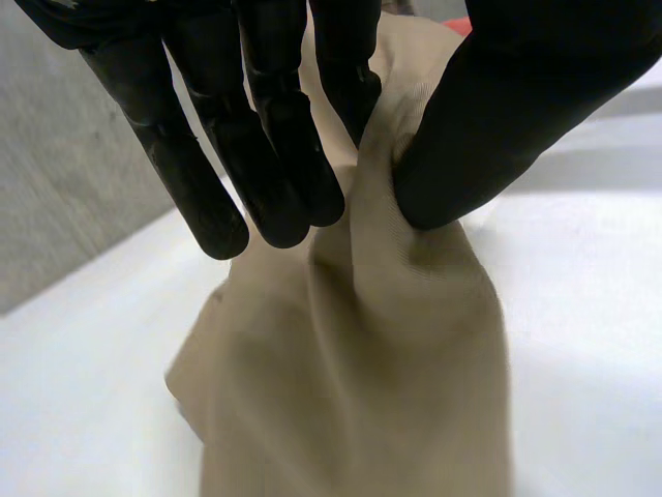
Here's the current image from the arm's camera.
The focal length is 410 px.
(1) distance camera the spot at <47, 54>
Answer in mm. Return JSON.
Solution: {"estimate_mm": 530}
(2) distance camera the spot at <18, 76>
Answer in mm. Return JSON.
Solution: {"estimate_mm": 513}
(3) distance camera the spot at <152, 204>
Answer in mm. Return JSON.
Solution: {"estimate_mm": 664}
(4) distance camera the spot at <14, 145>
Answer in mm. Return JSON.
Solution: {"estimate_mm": 524}
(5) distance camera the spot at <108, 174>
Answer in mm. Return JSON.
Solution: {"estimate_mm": 609}
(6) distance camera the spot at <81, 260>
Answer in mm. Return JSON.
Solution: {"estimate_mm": 600}
